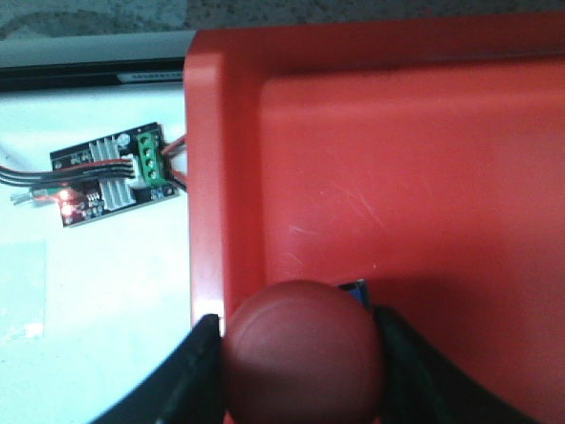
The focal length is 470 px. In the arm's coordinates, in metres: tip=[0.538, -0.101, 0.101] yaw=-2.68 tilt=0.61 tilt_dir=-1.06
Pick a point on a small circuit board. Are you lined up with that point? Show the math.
Small circuit board: pixel (93, 200)
Where the gripper would land if lowered vertically: (305, 348)
Error right in the picture ≈ -0.091 m
Error up in the picture ≈ 0.061 m
Picture right, in the arm's axes = (cos(yaw), sin(yaw)) = (cos(-2.68), sin(-2.68)) = (-0.895, -0.445)
Picture up, in the arm's axes = (-sin(yaw), cos(yaw)) = (0.445, -0.895)
Move = error right · picture right + error up · picture up = -0.091 · (-0.895, -0.445) + 0.061 · (0.445, -0.895) = (0.109, -0.014) m
Goal = tip + move = (0.538, -0.101) + (0.109, -0.014) = (0.647, -0.115) m
Distance to move = √(0.109² + (-0.014)²) = 0.110 m
Lined up (within 0.02 m)? 0.110 ≥ 0.02, so no
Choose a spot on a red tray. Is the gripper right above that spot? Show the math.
Red tray: pixel (418, 157)
Where the gripper would land if lowered vertically: (305, 348)
Error right in the picture ≈ 0.047 m
Error up in the picture ≈ 0.074 m
Picture right, in the arm's axes = (cos(yaw), sin(yaw)) = (cos(-2.68), sin(-2.68)) = (-0.895, -0.445)
Picture up, in the arm's axes = (-sin(yaw), cos(yaw)) = (0.445, -0.895)
Move = error right · picture right + error up · picture up = 0.047 · (-0.895, -0.445) + 0.074 · (0.445, -0.895) = (-0.009, -0.087) m
Goal = tip + move = (0.538, -0.101) + (-0.009, -0.087) = (0.529, -0.188) m
Distance to move = √((-0.009)² + (-0.087)²) = 0.087 m
Lined up (within 0.02 m)? 0.087 ≥ 0.02, so no
